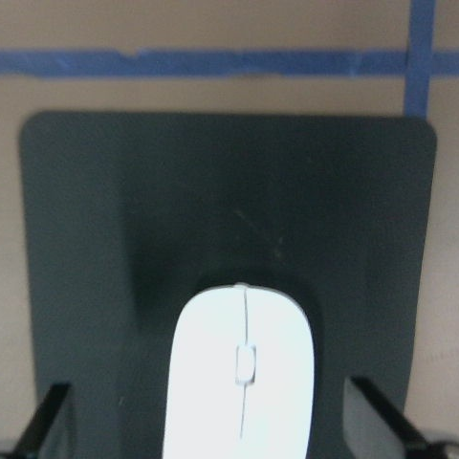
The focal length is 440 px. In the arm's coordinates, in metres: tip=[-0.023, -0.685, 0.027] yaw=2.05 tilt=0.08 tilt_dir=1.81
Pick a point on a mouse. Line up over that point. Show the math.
Mouse: pixel (241, 382)
Where the gripper would land: (204, 383)
Error right in the image ≈ 0.013 m
Error up in the image ≈ 0.000 m
Image right, in the arm's axes = (cos(yaw), sin(yaw)) = (cos(2.05), sin(2.05)) = (-0.461, 0.887)
Image up, in the arm's axes = (-sin(yaw), cos(yaw)) = (-0.887, -0.461)
Move = error right × image right + error up × image up = 0.013 × (-0.461, 0.887) + 0.000 × (-0.887, -0.461) = (-0.006, 0.012) m
New position = tip + move = (-0.023, -0.685) + (-0.006, 0.012) = (-0.029, -0.673) m
Distance to move = √((-0.006)² + 0.012²) = 0.013 m
Lined up already (within 0.02 m)? 0.013 < 0.02, so yes
